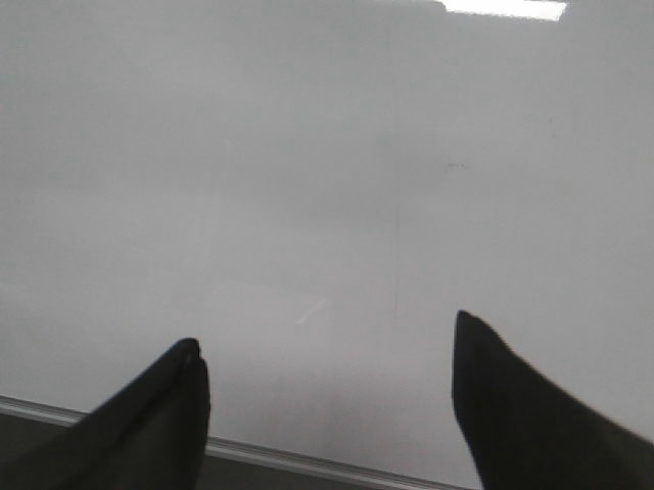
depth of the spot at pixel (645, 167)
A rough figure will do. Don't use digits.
twenty-seven centimetres

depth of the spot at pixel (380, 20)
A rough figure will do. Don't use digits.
twenty-six centimetres

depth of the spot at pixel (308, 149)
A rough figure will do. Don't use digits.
thirty centimetres

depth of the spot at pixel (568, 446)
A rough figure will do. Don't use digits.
seven centimetres

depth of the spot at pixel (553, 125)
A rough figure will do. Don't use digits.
twenty-seven centimetres

